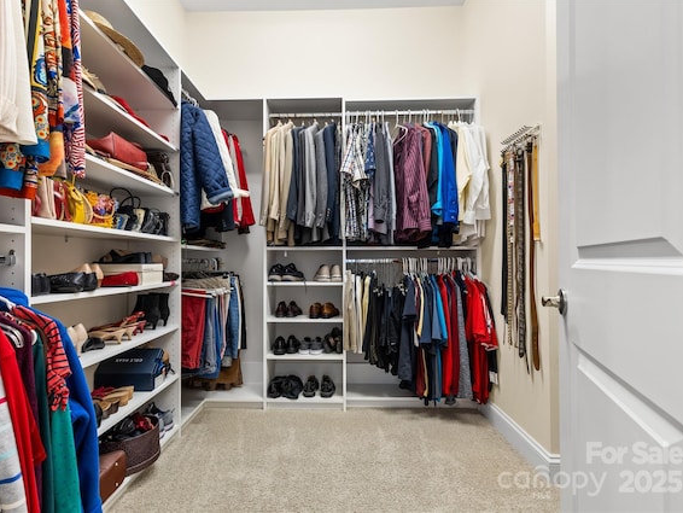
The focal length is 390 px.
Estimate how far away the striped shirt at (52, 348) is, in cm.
99.6
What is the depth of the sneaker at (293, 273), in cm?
279.9
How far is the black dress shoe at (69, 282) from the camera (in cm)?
142.1
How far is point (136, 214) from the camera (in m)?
2.01
